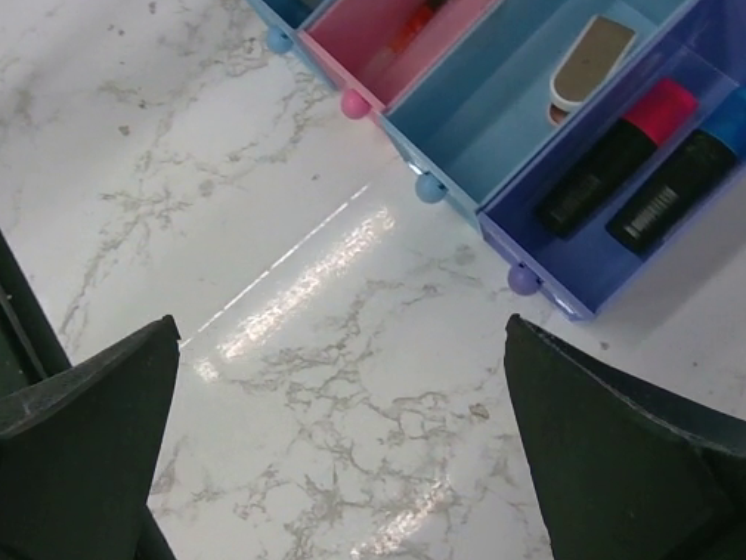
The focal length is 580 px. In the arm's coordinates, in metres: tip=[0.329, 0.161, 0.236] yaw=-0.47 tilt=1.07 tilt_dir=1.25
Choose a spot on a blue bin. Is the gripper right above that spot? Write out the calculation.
Blue bin: at (473, 121)
Going straight down, the gripper lands at: (439, 354)
Offset right in the image ≈ 0.028 m
Offset up in the image ≈ 0.146 m
Image right, in the arm's axes = (cos(yaw), sin(yaw)) = (cos(-0.47), sin(-0.47)) = (0.892, -0.453)
Image up, in the arm's axes = (-sin(yaw), cos(yaw)) = (0.453, 0.892)
Move = offset right · image right + offset up · image up = 0.028 · (0.892, -0.453) + 0.146 · (0.453, 0.892) = (0.091, 0.118) m
Goal = tip + move = (0.329, 0.161) + (0.091, 0.118) = (0.420, 0.279) m
Length of the move = √(0.091² + 0.118²) = 0.149 m
Lined up (within 0.02 m)? 0.149 ≥ 0.02, so no
